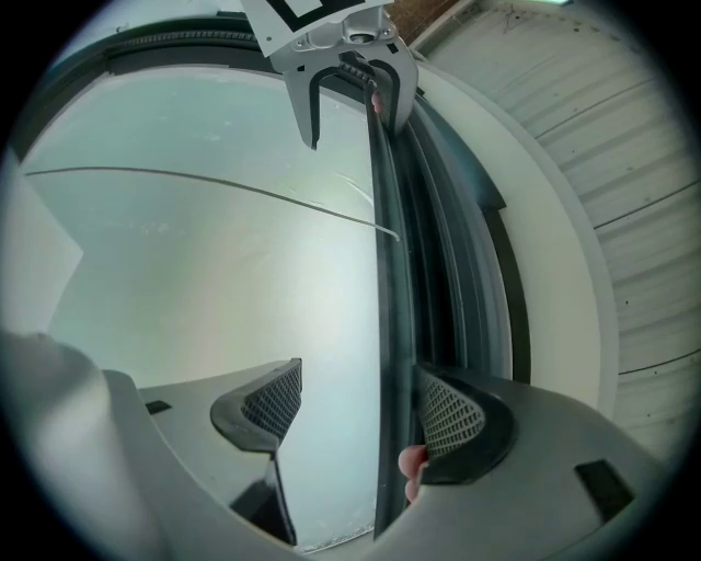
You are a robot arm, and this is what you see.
Question: So how far away from us is point (251,332) in this picture?
Answer: Around 4.5 in

Question: Point (312,390) is how far from the camera?
Answer: Around 4.9 in

Question: If you measured straight from point (267,137) to point (312,390) with a ruler, what would you get?
Answer: Around 11.4 in

Question: Verify: point (352,400) has smaller depth from the camera than point (240,341).
Answer: No

